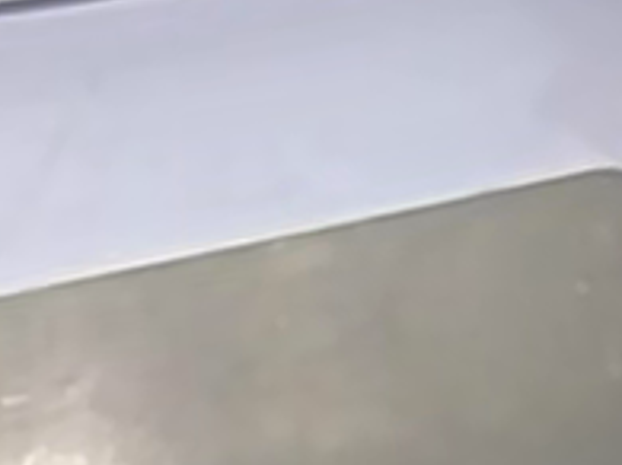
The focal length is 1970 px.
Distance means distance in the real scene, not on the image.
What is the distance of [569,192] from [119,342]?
0.08m

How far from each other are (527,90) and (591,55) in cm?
1.7

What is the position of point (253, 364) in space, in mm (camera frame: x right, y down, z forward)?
(-8, 19, 286)

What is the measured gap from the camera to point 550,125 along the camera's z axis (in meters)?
0.33

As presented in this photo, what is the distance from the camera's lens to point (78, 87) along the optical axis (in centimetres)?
33.5

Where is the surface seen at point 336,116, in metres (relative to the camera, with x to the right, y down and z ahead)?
(0.004, -0.019, 0.327)

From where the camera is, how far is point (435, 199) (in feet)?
1.03

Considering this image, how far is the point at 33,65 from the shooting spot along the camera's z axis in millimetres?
341

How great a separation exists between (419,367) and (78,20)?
4.07 inches

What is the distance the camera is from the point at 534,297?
0.975 ft

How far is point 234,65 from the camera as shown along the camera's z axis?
0.34 metres

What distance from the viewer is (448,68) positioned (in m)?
0.34

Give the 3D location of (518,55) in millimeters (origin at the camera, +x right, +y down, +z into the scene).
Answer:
(35, -30, 337)

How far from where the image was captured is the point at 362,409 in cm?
28.0

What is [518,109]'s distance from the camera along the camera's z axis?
328 millimetres

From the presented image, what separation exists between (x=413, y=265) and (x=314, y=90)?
46mm
